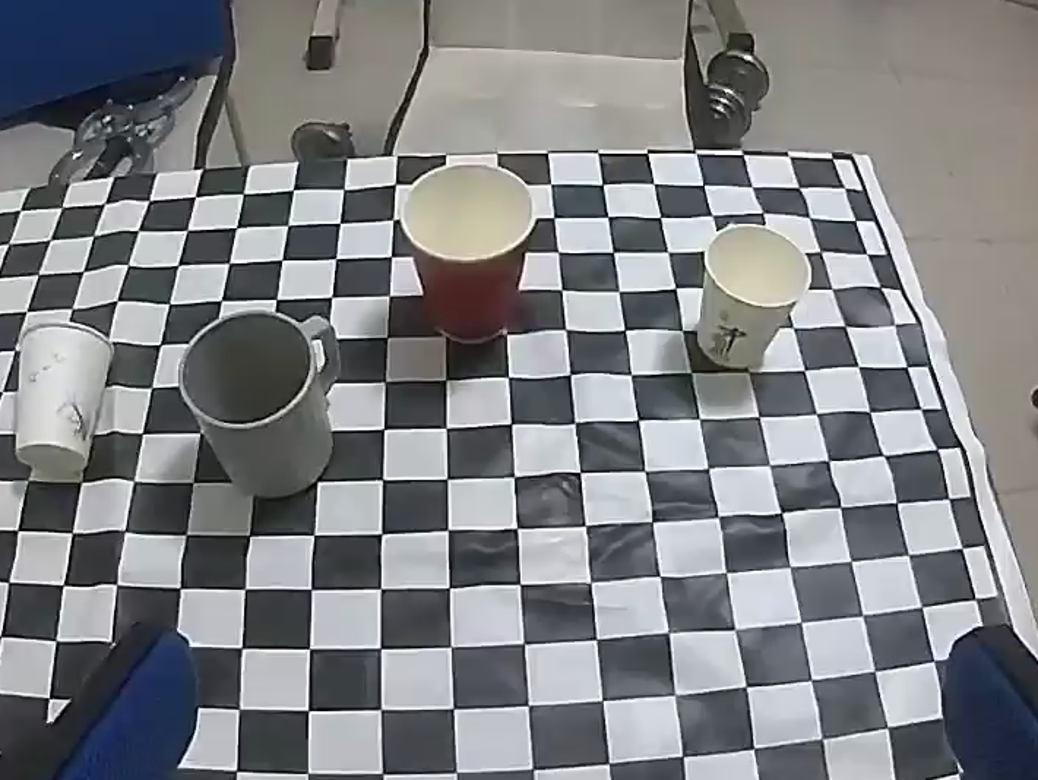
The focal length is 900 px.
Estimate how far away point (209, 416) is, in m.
0.539
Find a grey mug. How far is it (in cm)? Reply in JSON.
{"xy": [253, 375], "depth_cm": 55.9}
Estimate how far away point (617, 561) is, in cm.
57.7
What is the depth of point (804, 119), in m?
2.049
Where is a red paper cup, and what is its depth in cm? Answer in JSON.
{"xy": [472, 210], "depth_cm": 59.5}
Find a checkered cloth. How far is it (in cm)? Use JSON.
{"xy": [570, 758], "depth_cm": 50.2}
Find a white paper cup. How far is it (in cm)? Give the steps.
Pixel: (758, 275)
Endpoints: (744, 369), (762, 226)
Span in the image = sqrt((762 - 744)^2 + (369 - 226)^2) = 144 px
True span: about 10.6 cm
Distance from the camera = focal length * true span / span in the image = 900 * 10.6 / 144 = 66.2 cm
